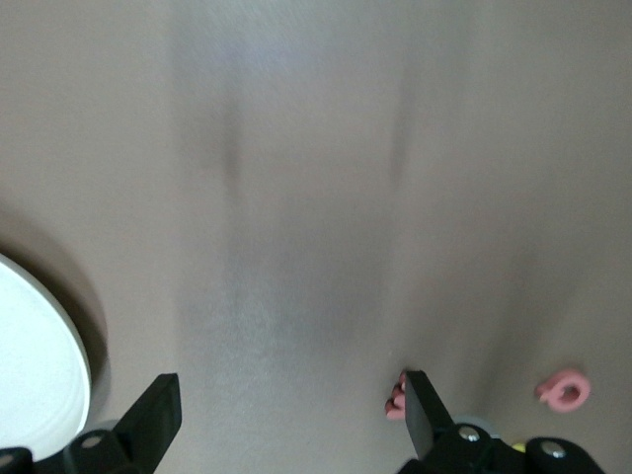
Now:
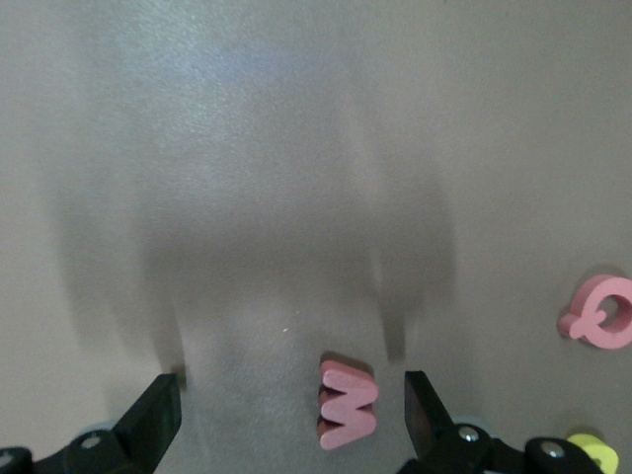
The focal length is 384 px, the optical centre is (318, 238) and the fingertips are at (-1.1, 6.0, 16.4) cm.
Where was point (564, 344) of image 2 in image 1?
[535, 401]
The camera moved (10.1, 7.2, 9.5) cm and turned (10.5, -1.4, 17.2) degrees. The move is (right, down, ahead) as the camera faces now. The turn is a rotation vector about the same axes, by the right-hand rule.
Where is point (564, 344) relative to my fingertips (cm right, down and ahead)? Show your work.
Same point in image 1: (535, 401)
Lens distortion: small
Without the rotation = (535, 401) rotated by (-10.5, 1.4, -17.2) degrees = (621, 410)
Disparity in y = 410 - 344 = 66 px
Pixels from centre = 410 - 238 = 172 px
Depth = (focal length * move down - pixels from centre * move ahead) / disparity = (384 * 7.2 - 172 * 9.5) / 66 = (2764.8 - 1634) / 66 = 1130.8 / 66 = 17.1 cm
Right of the camera ≈ 11.1 cm
Down from the camera ≈ 4.8 cm
Offset = (right, down, depth) - fingertips = (11.1, 4.8, 17.1) - (-1.1, 6.0, 16.4) = (12.2, -1.2, 0.7) cm
Is that point where the fingertips would close? no
